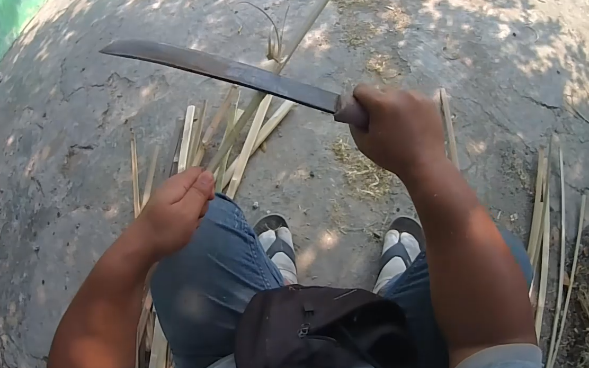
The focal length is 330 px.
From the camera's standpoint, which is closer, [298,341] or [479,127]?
[298,341]

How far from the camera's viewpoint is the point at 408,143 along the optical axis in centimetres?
31.7

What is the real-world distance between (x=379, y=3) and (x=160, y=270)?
1.107 metres

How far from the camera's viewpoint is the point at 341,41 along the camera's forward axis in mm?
990

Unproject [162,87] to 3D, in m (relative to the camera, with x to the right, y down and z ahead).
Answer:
(-0.448, -0.324, 1.008)

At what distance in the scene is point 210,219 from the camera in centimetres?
43.2

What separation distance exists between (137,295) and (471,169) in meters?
0.840

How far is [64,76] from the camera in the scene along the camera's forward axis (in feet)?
3.505

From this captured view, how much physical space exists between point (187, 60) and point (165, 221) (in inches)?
6.85

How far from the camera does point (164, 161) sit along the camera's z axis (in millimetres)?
891

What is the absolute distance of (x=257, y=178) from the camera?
2.834 feet

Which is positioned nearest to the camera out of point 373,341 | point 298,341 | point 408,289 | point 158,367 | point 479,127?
point 298,341

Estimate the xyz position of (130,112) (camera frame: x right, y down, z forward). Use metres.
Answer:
(-0.550, -0.238, 0.975)

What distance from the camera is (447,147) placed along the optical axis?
2.716 feet

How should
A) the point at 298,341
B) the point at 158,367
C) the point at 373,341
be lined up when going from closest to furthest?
the point at 298,341
the point at 373,341
the point at 158,367

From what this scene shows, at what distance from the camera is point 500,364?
0.752ft

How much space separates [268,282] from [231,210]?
11.9 centimetres

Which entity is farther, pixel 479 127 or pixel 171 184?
pixel 479 127

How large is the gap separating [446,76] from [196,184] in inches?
34.22

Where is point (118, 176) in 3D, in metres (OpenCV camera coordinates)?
(-0.534, -0.020, 0.889)

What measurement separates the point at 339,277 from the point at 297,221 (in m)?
0.174

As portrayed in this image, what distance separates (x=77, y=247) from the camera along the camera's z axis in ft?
2.652
